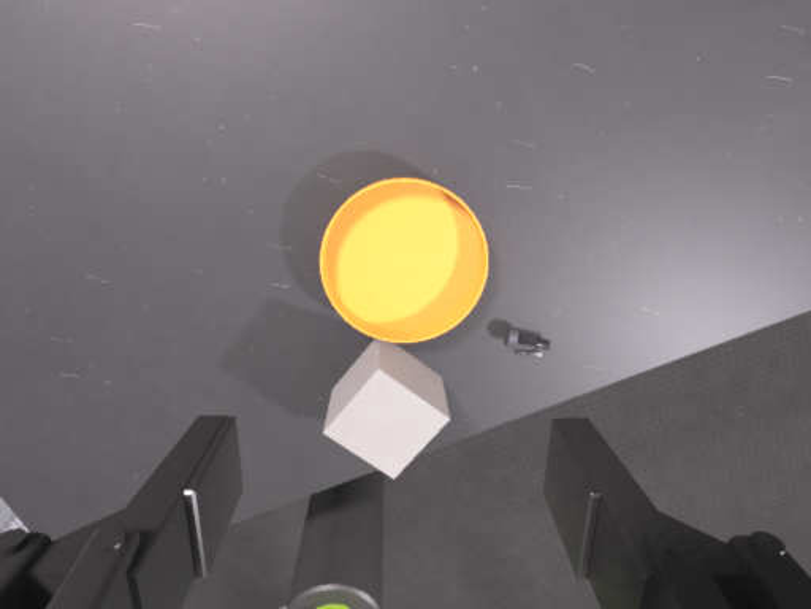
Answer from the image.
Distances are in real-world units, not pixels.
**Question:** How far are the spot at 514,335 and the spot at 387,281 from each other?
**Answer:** approx. 0.104 meters

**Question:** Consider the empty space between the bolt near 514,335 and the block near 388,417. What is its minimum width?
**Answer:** approx. 0.057 meters

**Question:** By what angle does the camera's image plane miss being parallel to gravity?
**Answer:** approx. 71°

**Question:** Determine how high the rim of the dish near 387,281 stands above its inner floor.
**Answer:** approx. 0.018 meters

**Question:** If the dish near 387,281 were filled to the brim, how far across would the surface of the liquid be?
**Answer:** approx. 0.115 meters

